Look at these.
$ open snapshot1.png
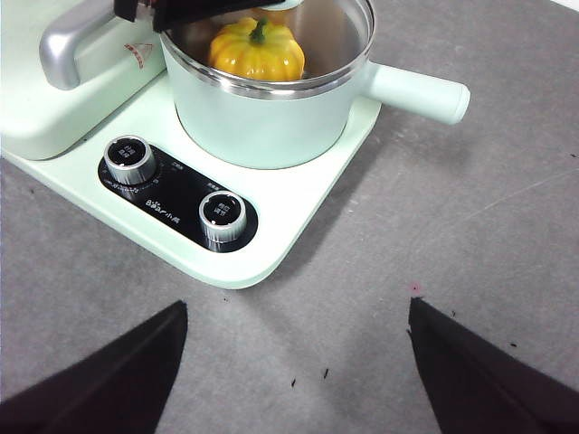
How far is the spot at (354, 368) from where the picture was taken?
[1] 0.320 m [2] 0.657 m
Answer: [1] 0.320 m
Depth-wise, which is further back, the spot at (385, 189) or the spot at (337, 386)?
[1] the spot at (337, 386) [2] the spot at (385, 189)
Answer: [2] the spot at (385, 189)
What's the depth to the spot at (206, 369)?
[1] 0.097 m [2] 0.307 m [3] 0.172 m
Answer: [2] 0.307 m
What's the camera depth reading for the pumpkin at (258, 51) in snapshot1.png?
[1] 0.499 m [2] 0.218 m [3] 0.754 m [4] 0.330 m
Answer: [4] 0.330 m
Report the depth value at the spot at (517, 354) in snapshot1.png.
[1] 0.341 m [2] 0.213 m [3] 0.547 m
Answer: [1] 0.341 m
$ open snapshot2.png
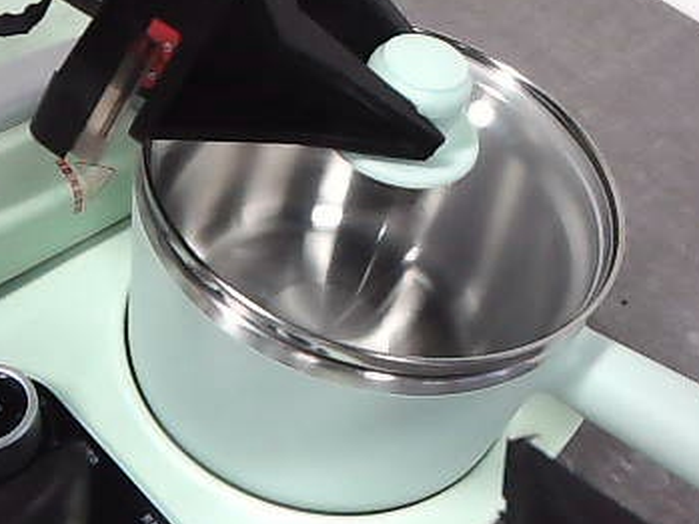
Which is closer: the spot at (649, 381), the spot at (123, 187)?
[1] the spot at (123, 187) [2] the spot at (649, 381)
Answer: [2] the spot at (649, 381)
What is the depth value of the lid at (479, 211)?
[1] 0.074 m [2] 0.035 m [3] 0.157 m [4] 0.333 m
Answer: [4] 0.333 m
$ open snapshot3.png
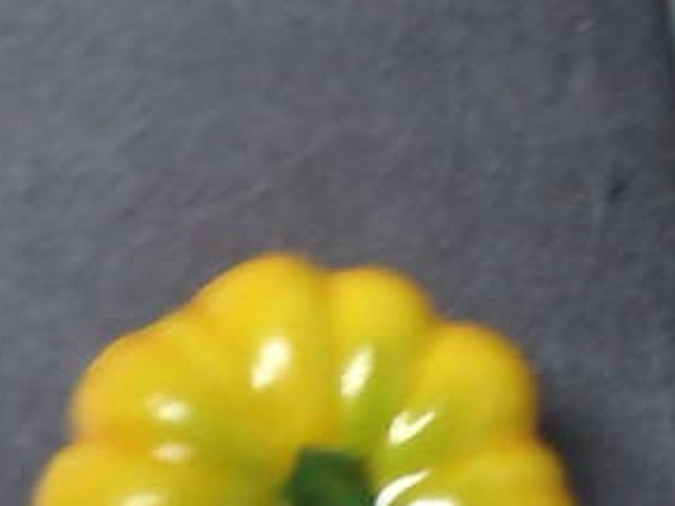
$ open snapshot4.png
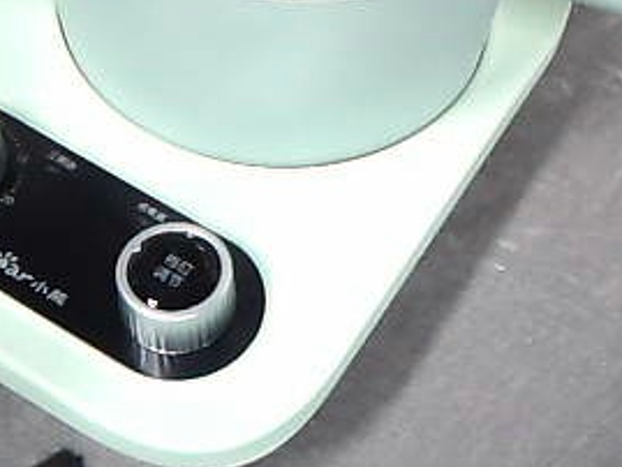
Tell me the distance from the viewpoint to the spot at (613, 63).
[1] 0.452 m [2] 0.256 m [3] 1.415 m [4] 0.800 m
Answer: [1] 0.452 m
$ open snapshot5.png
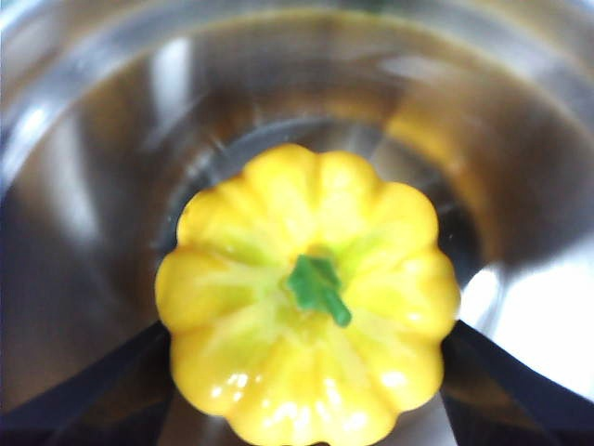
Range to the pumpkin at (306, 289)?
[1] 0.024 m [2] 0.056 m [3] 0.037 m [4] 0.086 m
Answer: [4] 0.086 m
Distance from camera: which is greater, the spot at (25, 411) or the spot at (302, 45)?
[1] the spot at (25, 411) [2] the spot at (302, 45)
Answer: [2] the spot at (302, 45)
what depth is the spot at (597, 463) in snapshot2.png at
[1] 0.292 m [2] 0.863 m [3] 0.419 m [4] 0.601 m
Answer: [3] 0.419 m
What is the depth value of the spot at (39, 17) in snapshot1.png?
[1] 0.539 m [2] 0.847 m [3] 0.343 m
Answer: [3] 0.343 m
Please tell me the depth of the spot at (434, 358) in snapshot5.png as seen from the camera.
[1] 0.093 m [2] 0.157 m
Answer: [1] 0.093 m
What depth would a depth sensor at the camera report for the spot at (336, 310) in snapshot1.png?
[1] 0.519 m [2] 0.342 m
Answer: [2] 0.342 m
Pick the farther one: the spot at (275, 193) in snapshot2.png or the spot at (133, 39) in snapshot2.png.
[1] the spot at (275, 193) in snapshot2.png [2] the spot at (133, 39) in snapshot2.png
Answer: [1] the spot at (275, 193) in snapshot2.png
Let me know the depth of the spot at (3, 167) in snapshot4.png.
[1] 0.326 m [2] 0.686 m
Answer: [1] 0.326 m
